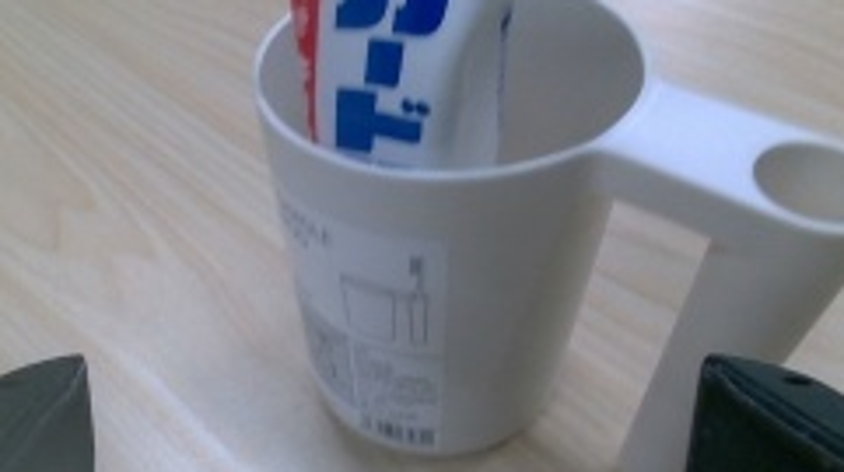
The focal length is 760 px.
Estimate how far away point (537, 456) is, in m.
0.202
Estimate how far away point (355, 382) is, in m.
0.182
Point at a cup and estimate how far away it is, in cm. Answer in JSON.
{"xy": [443, 256], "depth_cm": 13.8}
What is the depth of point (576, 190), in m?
0.132
